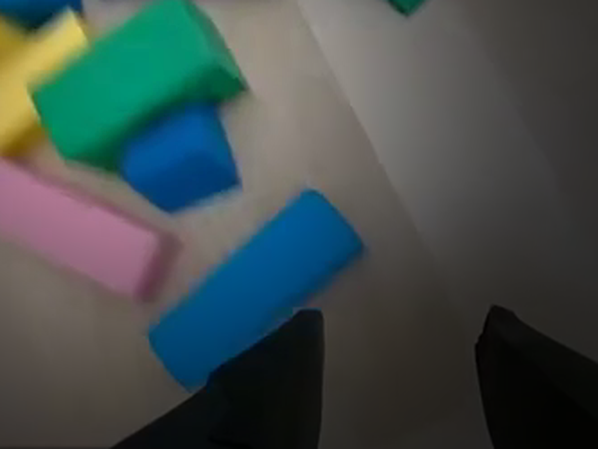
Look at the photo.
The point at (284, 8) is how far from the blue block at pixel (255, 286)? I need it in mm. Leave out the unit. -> 97
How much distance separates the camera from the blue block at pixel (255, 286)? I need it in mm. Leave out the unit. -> 185
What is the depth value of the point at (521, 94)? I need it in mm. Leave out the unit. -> 179
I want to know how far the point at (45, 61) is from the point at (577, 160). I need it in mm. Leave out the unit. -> 181
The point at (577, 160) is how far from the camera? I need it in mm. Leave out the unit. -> 173
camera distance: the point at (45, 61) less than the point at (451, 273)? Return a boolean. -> false
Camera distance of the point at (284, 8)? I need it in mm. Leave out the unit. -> 204
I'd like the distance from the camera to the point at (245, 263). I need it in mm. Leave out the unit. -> 187
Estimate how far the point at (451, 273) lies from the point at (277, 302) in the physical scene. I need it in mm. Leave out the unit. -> 56
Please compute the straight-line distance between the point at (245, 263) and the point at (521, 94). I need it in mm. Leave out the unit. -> 103
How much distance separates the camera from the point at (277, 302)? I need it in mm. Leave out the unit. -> 184
